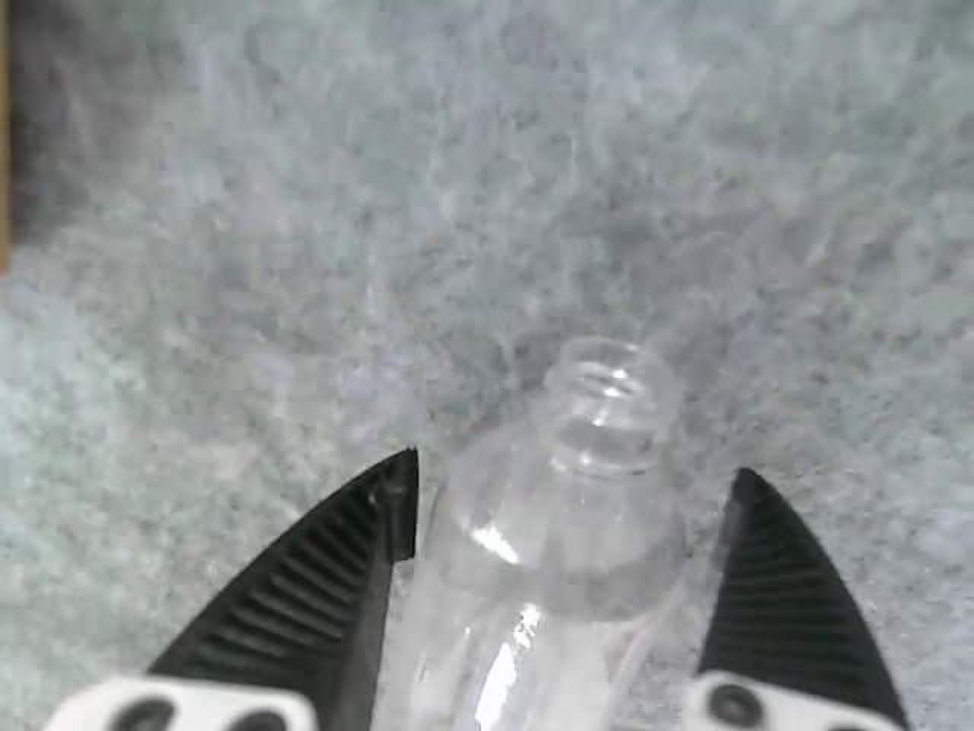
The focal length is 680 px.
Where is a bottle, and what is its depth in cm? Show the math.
Pixel: (553, 556)
Edge pixels: (433, 515), (678, 578)
Apparent size = √((678 - 433)² + (578 - 515)²) = 253 px
Real size ≈ 5.1 cm
Distance = focal length × real size / apparent size = 680 × 5.1 / 253 = 13.7 cm
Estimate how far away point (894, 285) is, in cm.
11.3
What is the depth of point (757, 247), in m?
0.112
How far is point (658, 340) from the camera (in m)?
0.121
